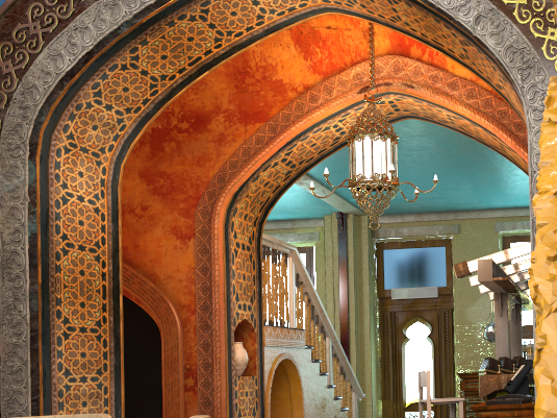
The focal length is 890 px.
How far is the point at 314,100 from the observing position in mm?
10209

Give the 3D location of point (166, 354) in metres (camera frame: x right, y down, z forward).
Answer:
(-1.18, 1.59, 10.32)

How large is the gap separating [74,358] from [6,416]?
0.69 metres

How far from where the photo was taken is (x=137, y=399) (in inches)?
443

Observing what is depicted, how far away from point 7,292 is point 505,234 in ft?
38.1

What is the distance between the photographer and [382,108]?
1060cm

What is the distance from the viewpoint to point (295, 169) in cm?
1111

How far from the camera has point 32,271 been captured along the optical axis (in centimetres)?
728

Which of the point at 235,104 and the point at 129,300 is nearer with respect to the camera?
the point at 235,104

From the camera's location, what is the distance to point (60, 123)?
300 inches

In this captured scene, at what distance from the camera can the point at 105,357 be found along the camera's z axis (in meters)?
7.97

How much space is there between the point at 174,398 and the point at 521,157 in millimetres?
4538

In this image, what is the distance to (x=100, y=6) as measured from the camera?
290 inches

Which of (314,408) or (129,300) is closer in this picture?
(129,300)

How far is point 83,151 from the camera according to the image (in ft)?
26.1

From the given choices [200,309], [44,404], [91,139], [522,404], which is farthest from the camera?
[200,309]

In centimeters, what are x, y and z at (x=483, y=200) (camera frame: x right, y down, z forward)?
(360, -23, 1629)

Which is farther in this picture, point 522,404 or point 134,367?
point 134,367

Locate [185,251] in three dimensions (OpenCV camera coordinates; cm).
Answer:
(-97, 49, 1047)

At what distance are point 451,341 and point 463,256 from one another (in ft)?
5.48

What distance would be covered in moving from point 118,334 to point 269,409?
3439 millimetres

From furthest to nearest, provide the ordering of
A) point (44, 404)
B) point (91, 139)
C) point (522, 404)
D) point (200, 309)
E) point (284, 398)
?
point (284, 398)
point (200, 309)
point (91, 139)
point (44, 404)
point (522, 404)

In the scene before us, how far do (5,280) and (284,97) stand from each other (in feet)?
13.5
